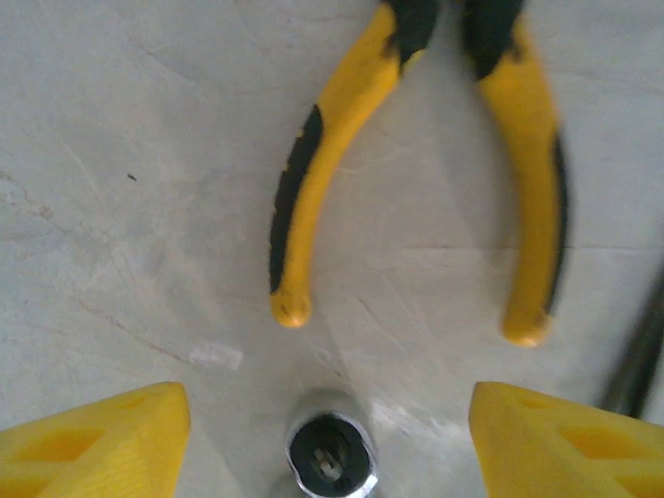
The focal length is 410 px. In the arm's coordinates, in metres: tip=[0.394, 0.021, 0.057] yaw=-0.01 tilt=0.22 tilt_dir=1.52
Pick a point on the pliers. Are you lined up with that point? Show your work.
Pliers: pixel (499, 47)
Spot straight below the gripper: (327, 335)
Gap right in the picture: about 0.040 m
Gap up in the picture: about 0.079 m
Picture right, in the arm's axes = (cos(yaw), sin(yaw)) = (cos(-0.01), sin(-0.01)) = (1.000, -0.010)
Picture up, in the arm's axes = (-sin(yaw), cos(yaw)) = (0.010, 1.000)
Move = gap right * picture right + gap up * picture up = 0.040 * (1.000, -0.010) + 0.079 * (0.010, 1.000) = (0.041, 0.079) m
New position = tip + move = (0.394, 0.021) + (0.041, 0.079) = (0.435, 0.100) m
Distance to move = sqrt(0.041^2 + 0.079^2) = 0.089 m
Lined up (within 0.02 m)? 0.089 >= 0.02, so no
